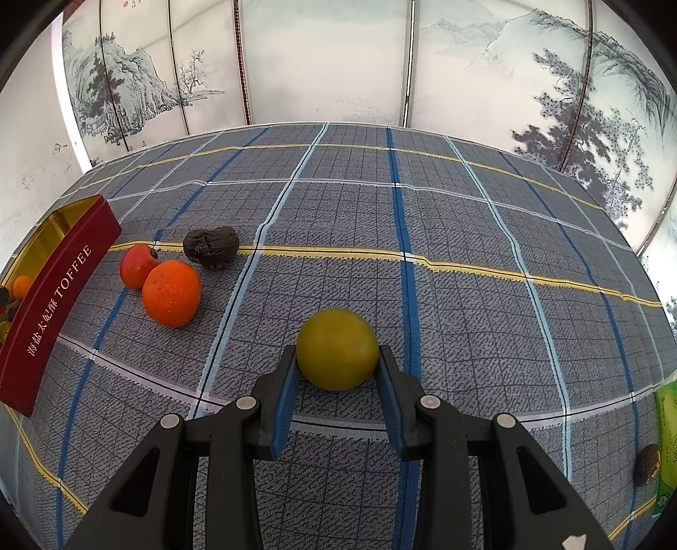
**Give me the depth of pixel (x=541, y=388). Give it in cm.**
Roughly 10.8 cm.

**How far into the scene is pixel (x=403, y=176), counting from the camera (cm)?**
Around 25.2 cm.

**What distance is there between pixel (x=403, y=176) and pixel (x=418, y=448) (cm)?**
25.5 cm

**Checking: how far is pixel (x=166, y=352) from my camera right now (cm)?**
Somewhere near 12.7 cm.

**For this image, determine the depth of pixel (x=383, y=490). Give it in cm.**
That's 8.5 cm.

